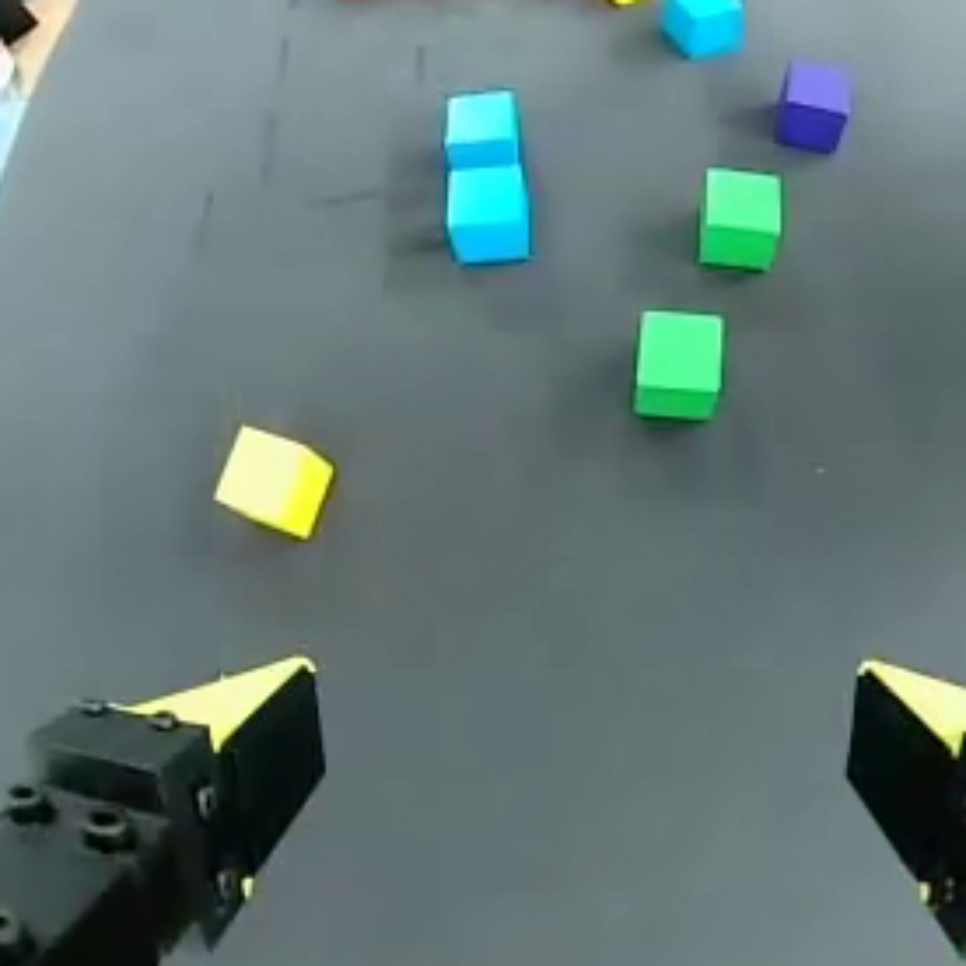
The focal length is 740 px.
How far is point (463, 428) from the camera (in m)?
0.29
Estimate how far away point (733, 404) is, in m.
0.29
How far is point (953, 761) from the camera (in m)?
0.07
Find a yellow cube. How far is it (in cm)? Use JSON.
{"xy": [274, 484], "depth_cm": 25.1}
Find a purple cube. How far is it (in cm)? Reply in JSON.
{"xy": [817, 89], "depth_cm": 30.9}
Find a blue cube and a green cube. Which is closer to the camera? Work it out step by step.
Blue cube: pixel (701, 5), depth ≈ 33.2 cm
Green cube: pixel (677, 351), depth ≈ 26.4 cm
Depths: 26.4 < 33.2
Closer to the camera: green cube
